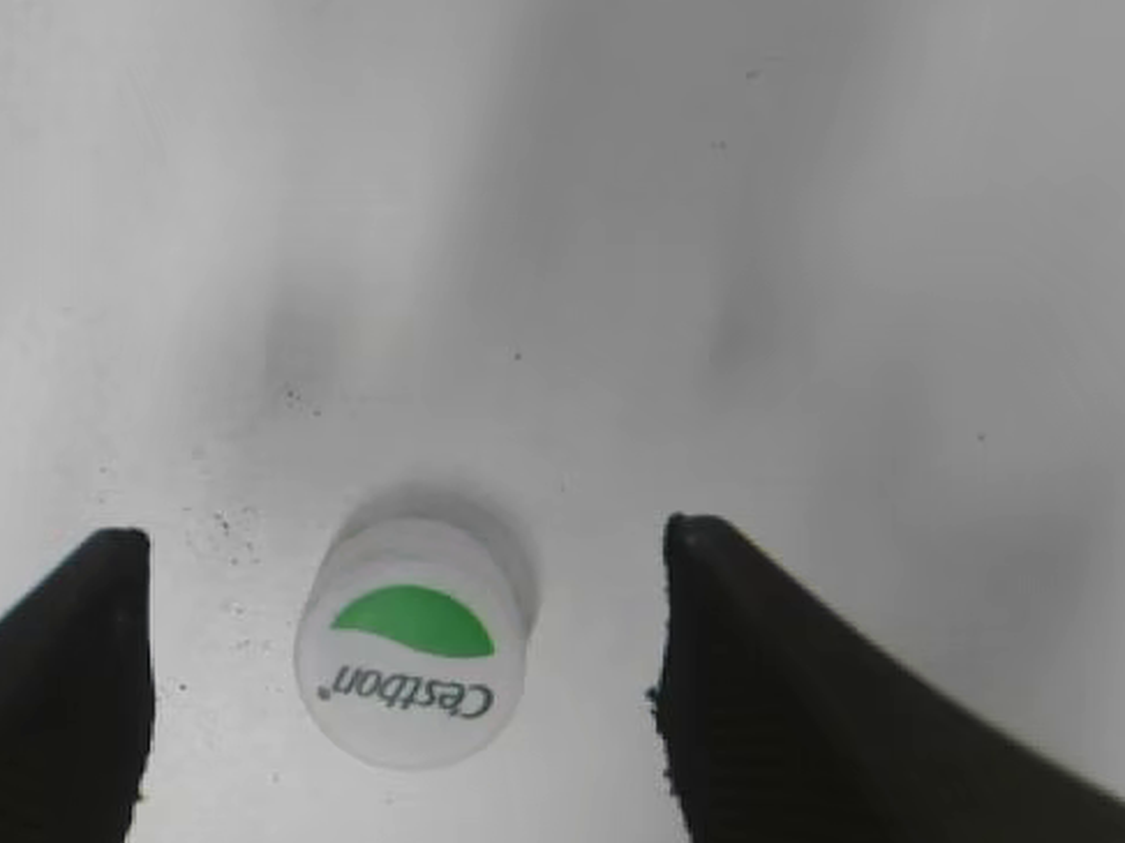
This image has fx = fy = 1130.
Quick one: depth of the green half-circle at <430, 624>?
It's roughly 146 mm from the lens.
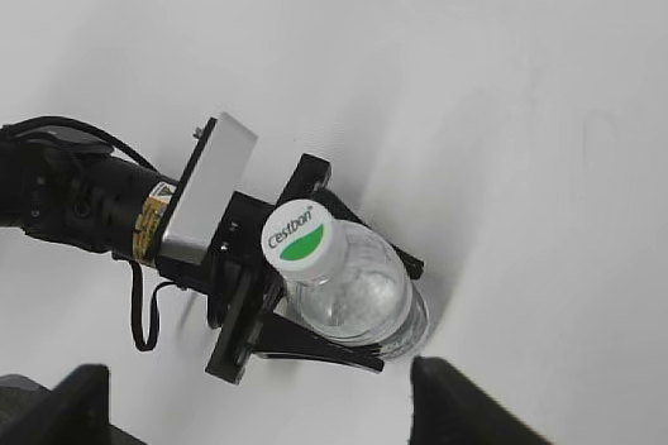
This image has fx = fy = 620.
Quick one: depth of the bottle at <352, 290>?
It's roughly 295 mm from the lens.
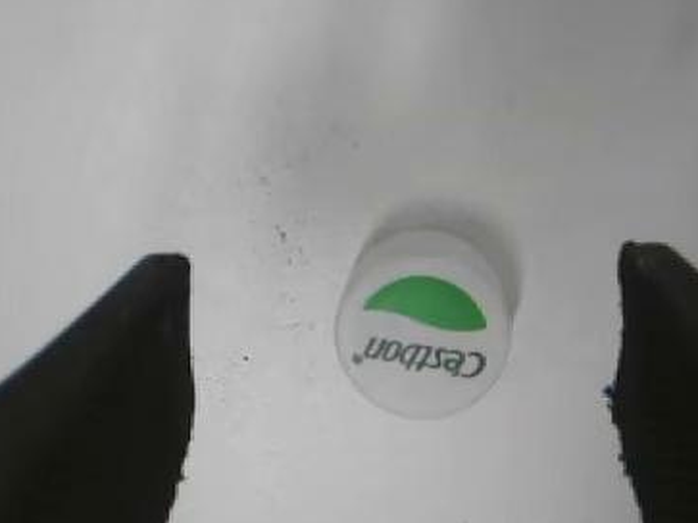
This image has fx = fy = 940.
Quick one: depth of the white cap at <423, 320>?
It's roughly 163 mm from the lens.
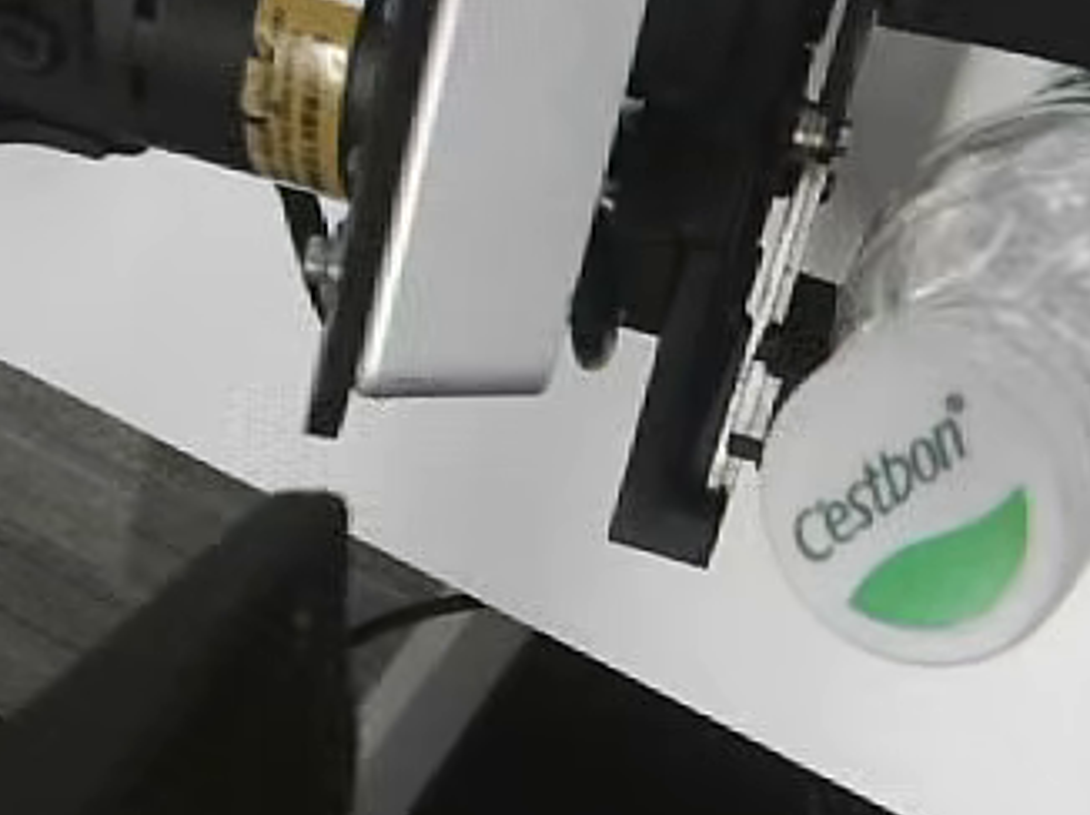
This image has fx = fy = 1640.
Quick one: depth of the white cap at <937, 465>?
It's roughly 154 mm from the lens.
